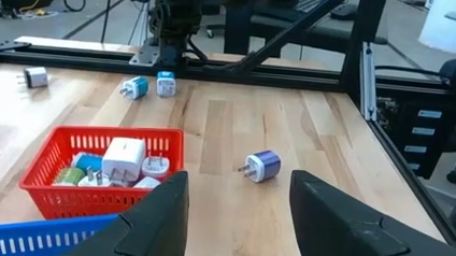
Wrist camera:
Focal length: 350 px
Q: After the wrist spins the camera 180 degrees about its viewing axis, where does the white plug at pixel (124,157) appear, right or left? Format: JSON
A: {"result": "right"}
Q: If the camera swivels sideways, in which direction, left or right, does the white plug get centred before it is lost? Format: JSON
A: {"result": "left"}
